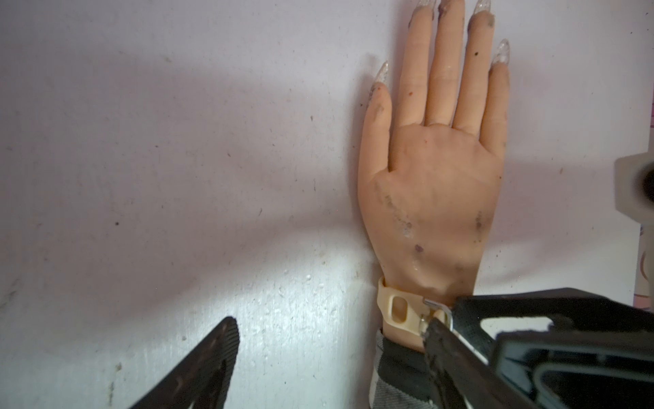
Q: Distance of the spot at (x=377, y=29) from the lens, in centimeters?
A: 14.4
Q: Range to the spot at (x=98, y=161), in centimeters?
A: 9.4
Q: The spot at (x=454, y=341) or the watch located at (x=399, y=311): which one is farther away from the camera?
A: watch located at (x=399, y=311)
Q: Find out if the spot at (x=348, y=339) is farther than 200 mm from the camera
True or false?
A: False
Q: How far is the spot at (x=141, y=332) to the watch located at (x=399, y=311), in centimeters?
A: 13.4
